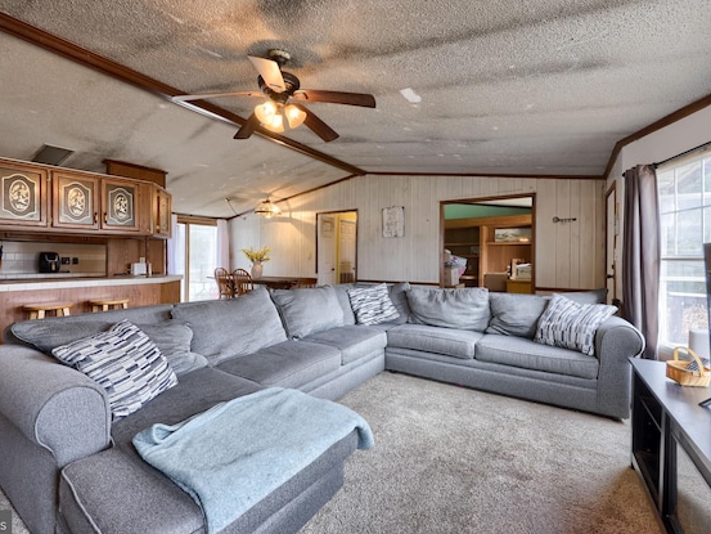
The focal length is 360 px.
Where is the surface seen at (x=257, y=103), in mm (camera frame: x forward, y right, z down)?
(3505, -980, -1619)

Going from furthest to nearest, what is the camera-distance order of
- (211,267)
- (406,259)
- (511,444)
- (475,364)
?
(211,267) > (406,259) > (475,364) > (511,444)

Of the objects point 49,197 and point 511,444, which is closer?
point 511,444

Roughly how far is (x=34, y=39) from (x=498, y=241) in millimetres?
6954

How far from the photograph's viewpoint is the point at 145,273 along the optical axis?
4956 mm

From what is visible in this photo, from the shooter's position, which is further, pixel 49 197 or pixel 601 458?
pixel 49 197

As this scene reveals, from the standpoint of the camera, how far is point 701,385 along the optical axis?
182cm

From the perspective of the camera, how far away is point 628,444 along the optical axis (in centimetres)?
235

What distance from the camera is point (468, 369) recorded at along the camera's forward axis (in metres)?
3.19

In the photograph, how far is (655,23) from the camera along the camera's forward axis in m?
1.81

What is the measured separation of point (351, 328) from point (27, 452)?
2532mm

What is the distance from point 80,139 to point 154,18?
2.47 m

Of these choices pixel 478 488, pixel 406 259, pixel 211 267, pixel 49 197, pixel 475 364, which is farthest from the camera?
pixel 211 267

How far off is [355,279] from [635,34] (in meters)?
5.34

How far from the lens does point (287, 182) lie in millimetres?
6485

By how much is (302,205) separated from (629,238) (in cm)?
541

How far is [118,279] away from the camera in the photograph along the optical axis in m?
4.01

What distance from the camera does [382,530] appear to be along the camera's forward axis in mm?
1547

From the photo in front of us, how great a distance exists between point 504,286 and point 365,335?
174 inches

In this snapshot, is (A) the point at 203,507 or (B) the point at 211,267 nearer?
(A) the point at 203,507

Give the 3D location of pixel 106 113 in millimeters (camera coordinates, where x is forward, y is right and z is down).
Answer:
(3423, -2489, -1521)

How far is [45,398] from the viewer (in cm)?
119

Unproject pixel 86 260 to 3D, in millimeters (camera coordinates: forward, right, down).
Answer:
(5006, -3923, -93)
